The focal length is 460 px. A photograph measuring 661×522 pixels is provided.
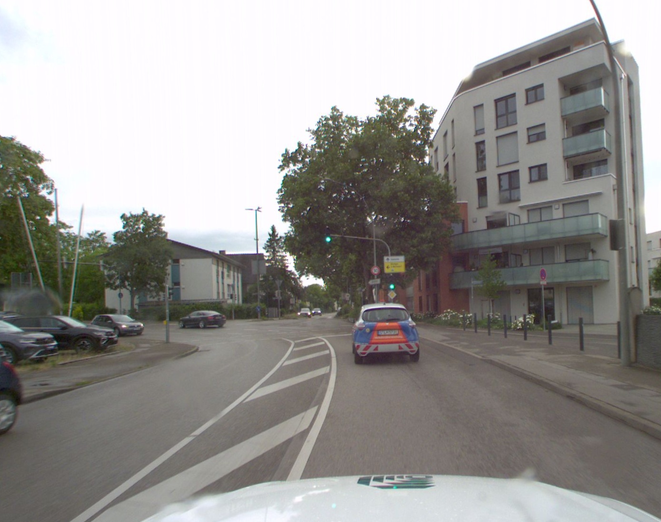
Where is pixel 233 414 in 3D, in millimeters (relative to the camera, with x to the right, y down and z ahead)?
(-1374, 2237, 6823)

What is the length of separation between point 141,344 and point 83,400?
15331 mm

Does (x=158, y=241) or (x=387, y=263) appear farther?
(x=158, y=241)

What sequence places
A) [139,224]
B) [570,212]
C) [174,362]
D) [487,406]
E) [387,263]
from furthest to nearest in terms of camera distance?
[139,224], [570,212], [387,263], [174,362], [487,406]

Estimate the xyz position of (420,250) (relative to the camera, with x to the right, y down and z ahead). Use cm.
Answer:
(627, -68, 3106)

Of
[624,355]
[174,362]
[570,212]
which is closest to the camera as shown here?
[624,355]

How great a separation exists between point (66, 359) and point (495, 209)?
28.7 metres

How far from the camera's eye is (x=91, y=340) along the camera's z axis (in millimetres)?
18921

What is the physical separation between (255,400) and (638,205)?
38128 millimetres

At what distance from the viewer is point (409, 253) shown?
30981mm

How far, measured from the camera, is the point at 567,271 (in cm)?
2775

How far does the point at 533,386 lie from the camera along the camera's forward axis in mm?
7632

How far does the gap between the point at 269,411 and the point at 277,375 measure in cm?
364

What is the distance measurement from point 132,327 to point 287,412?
29483 mm

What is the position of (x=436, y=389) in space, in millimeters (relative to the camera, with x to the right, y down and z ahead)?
(1885, 2230, 7743)

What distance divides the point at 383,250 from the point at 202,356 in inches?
722

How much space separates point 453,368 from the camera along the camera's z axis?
33.8 feet

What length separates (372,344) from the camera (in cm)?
1107

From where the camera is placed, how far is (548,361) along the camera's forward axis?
9588mm

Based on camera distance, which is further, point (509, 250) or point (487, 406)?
point (509, 250)

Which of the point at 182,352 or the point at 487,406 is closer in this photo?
the point at 487,406

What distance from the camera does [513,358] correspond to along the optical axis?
10417 millimetres

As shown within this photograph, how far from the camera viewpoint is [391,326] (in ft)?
36.5
